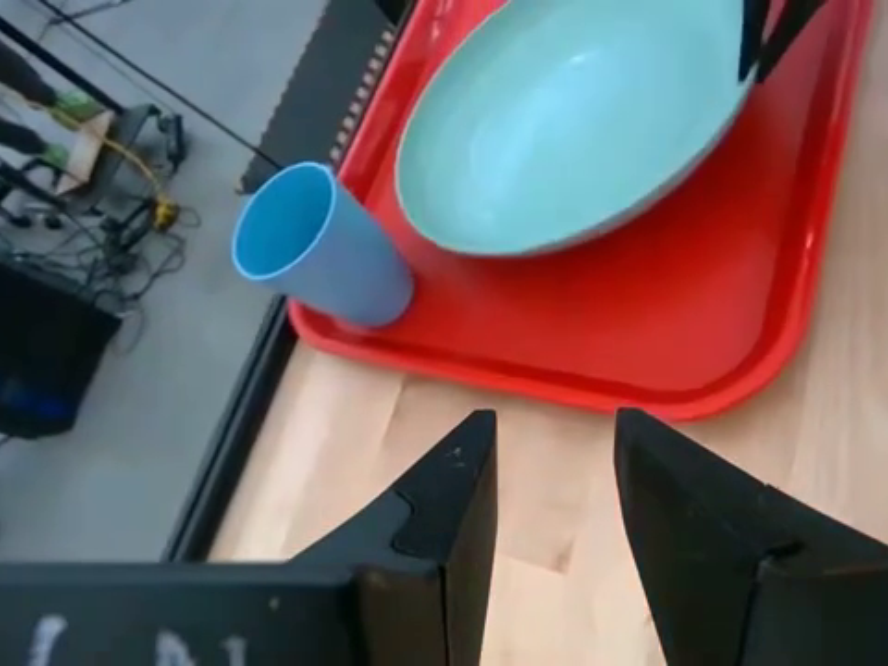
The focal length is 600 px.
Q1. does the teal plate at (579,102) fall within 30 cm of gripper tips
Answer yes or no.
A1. no

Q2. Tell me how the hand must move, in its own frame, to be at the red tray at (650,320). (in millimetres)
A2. 71 right, 47 down, 216 forward

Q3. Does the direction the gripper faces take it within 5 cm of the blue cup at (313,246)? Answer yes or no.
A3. no

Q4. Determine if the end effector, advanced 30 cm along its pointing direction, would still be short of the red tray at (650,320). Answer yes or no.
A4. no

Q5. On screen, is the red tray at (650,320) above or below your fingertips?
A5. above

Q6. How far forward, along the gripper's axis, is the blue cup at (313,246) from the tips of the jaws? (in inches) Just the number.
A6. 8.7

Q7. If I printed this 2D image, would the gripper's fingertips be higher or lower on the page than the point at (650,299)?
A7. lower

